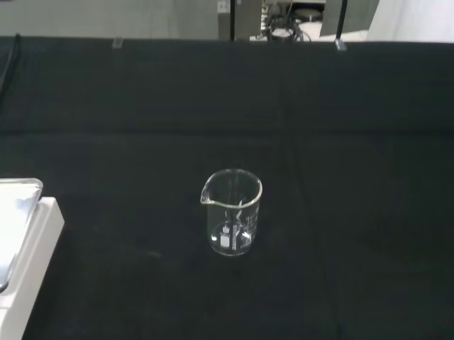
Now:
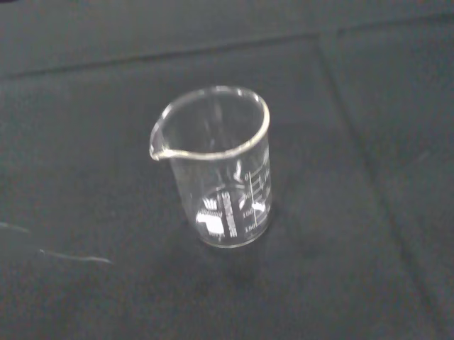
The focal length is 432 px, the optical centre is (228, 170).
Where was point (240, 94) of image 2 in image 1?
[249, 175]
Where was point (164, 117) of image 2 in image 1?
[208, 181]
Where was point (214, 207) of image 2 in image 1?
[227, 232]
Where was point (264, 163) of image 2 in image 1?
[256, 212]
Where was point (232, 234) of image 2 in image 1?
[233, 248]
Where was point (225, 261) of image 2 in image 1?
[226, 262]
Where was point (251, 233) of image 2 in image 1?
[242, 249]
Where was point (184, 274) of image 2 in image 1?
[204, 267]
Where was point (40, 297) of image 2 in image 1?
[122, 271]
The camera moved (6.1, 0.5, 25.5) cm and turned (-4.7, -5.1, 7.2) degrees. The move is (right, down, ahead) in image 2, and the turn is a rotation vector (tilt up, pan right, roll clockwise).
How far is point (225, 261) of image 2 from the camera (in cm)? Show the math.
Same point in image 1: (226, 262)
Lens distortion: small
Without the rotation = (226, 262) rotated by (4.7, 5.1, -7.2) degrees = (273, 223)
Disparity in x = 273 - 225 = 48 px
Pixels from centre = 273 - 228 = 45 px
Depth = (focal length * move right - pixels from centre * move ahead) / disparity = (432 * 6.1 - 45 * 25.5) / 48 = (2635.2 - 1147.5) / 48 = 1487.7 / 48 = 31.0 cm
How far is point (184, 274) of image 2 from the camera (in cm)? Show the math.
Same point in image 1: (204, 267)
Lens distortion: small
Without the rotation = (204, 267) rotated by (4.7, 5.1, -7.2) degrees = (252, 230)
Disparity in x = 252 - 184 = 68 px
Pixels from centre = 252 - 228 = 24 px
Depth = (focal length * move right - pixels from centre * move ahead) / disparity = (432 * 6.1 - 24 * 25.5) / 68 = (2635.2 - 612) / 68 = 2023.2 / 68 = 29.8 cm
